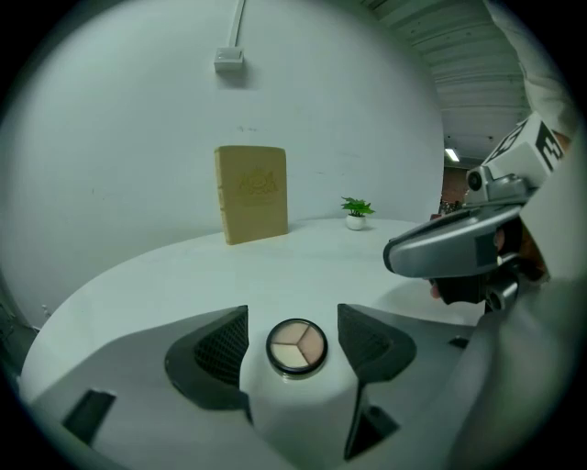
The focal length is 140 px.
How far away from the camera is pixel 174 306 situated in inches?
5.68

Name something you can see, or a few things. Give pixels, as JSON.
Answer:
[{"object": "compact", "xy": [295, 346]}]

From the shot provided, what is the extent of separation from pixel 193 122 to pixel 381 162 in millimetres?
809

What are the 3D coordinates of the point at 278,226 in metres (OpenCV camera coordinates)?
(-0.039, -0.027, 0.366)

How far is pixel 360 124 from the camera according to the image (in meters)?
0.484

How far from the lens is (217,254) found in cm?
28.0

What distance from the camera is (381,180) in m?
0.623

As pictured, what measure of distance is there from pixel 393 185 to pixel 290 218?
0.662 metres

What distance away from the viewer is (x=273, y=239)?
355mm

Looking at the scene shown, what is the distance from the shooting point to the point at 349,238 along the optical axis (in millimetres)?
355

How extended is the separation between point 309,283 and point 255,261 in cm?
11.5

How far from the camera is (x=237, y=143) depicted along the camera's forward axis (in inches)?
14.32

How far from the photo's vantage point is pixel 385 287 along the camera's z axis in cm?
16.8

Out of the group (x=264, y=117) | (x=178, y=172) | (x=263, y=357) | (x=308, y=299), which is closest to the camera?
(x=263, y=357)

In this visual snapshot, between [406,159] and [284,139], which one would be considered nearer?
[284,139]

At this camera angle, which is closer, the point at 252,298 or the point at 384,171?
the point at 252,298

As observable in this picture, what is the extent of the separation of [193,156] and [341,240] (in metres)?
0.490

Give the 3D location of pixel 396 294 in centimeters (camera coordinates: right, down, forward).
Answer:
(14.0, 7.8, 15.4)
